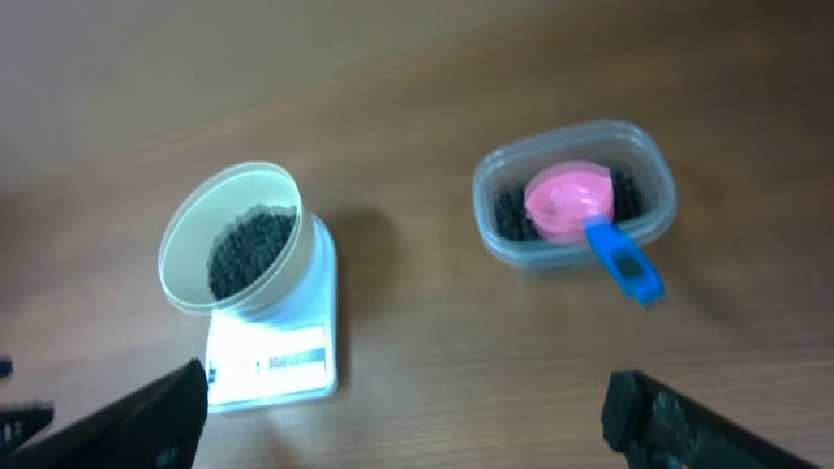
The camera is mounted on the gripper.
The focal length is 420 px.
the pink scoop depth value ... 387 mm
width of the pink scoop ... 73 mm
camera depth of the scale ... 437 mm
